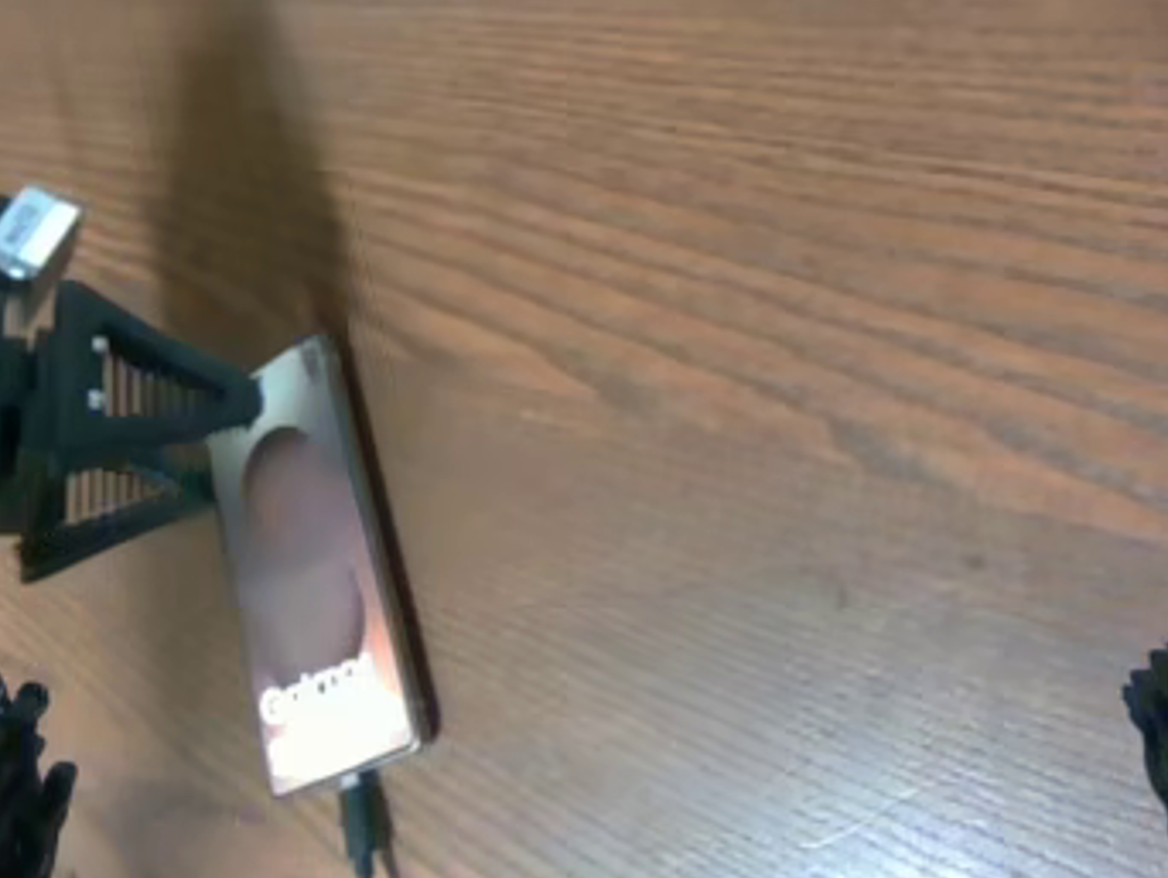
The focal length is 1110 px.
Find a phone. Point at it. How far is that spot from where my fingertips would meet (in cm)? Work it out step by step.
Where the fingertips would meet: pixel (554, 750), depth ≈ 9.5 cm
Phone: pixel (336, 678), depth ≈ 39.6 cm
Forward = object depth - fingertip depth = 39.6 - 9.5 = 30.1 cm
Right of the fingertips ≈ -7.9 cm
Down from the fingertips ≈ 8.5 cm
Straight-line distance = √(forward² + right² + down²) = √(30.1² + (-7.9)² + 8.5²) = 32.3 cm
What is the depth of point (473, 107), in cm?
42.5
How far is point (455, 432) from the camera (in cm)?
39.8
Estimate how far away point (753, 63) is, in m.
0.36
